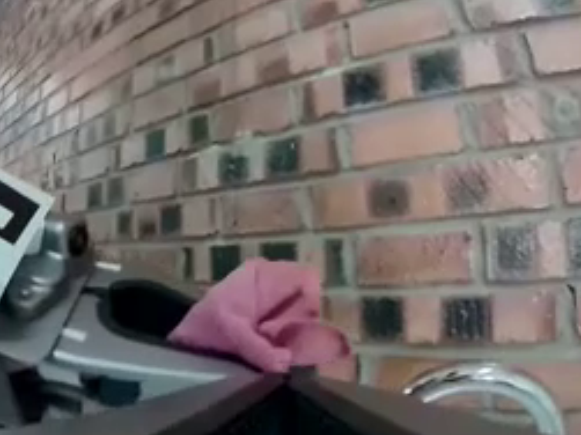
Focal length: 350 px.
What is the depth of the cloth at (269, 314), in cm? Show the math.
Real size ≈ 7.7 cm
Edge pixels: (204, 295), (346, 337)
Apparent size = √((346 − 204)² + (337 − 295)²) = 148 px
Distance = focal length × real size ÷ apparent size = 350 × 7.7 ÷ 148 = 18.2 cm
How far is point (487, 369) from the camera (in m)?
0.212
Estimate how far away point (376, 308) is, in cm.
33.6
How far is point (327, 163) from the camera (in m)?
0.372
